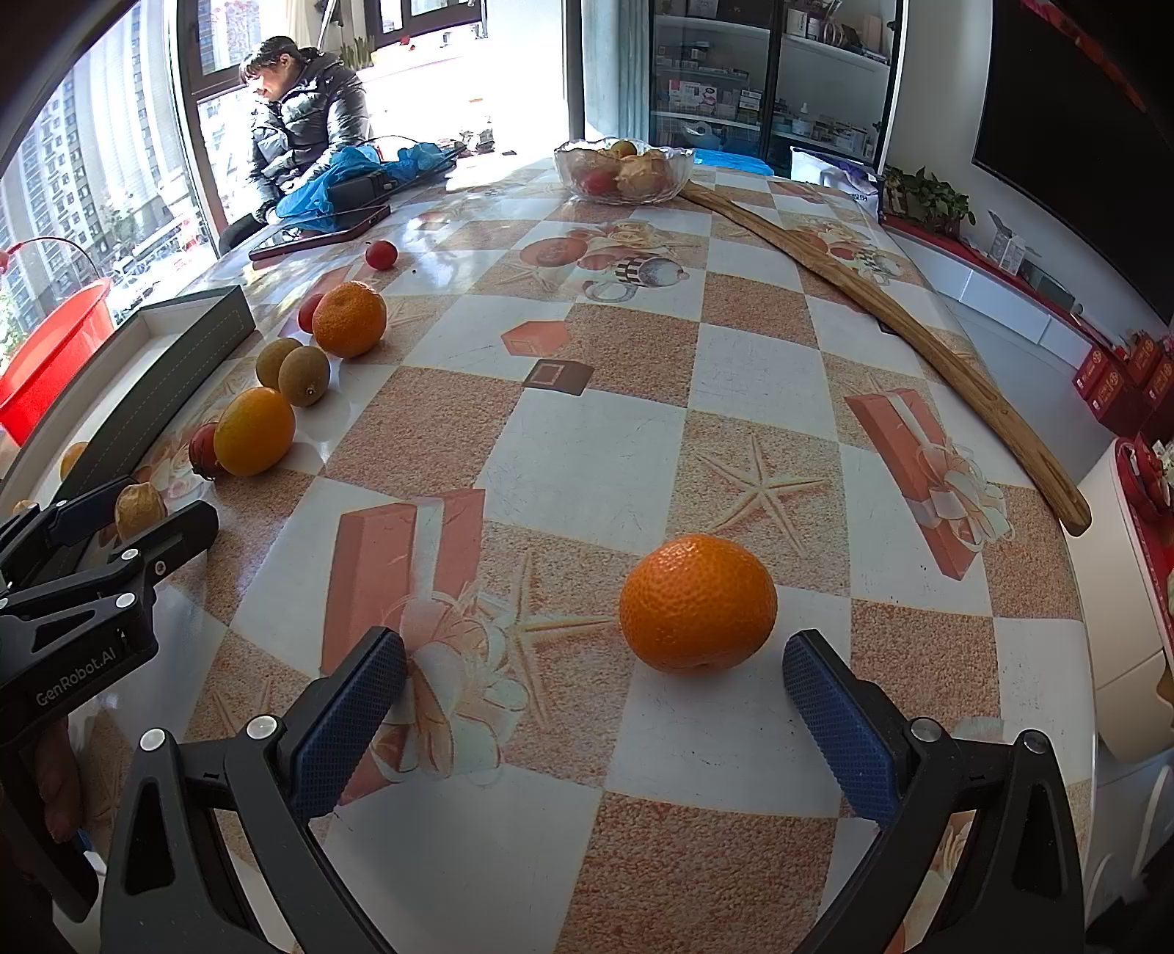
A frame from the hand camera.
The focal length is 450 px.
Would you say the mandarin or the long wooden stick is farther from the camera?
The long wooden stick
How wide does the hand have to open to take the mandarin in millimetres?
35 mm
